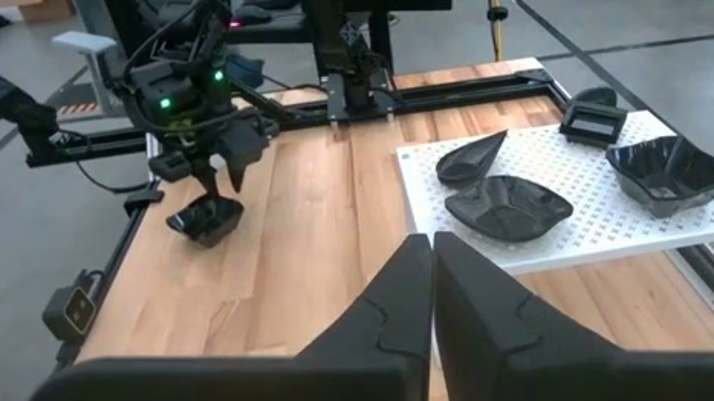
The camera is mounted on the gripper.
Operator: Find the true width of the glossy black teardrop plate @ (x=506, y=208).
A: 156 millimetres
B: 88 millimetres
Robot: B
